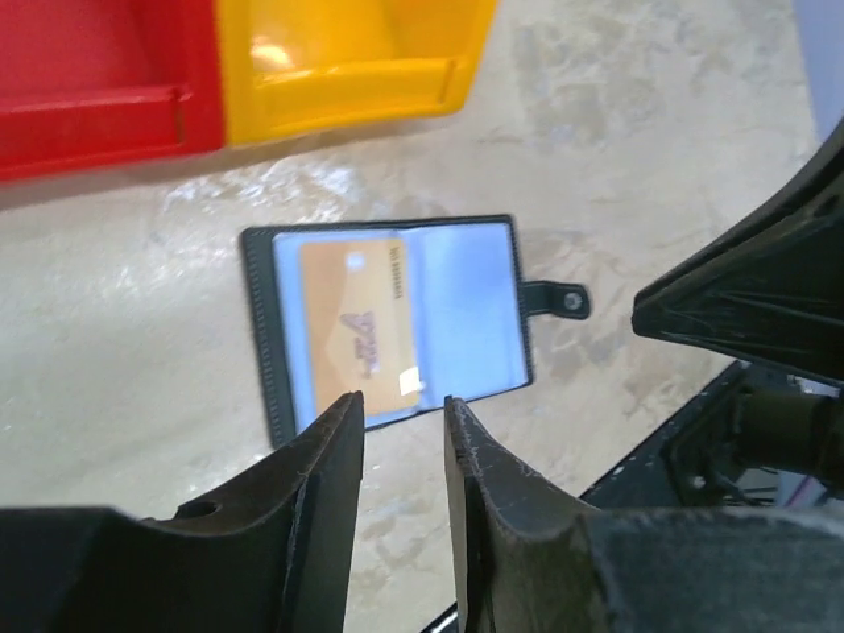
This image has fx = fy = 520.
How far apart sideways are the gripper tips and the yellow bin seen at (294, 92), and in what direction? Tell me briefly. From here, 0.044 metres to the left.
Which side would I find the tan card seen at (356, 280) on relative to my fingers, left or right? Tell me briefly. Left for the tan card.
how far forward must the claw go to be level with the yellow bin
Tell me briefly. Approximately 0.117 metres.
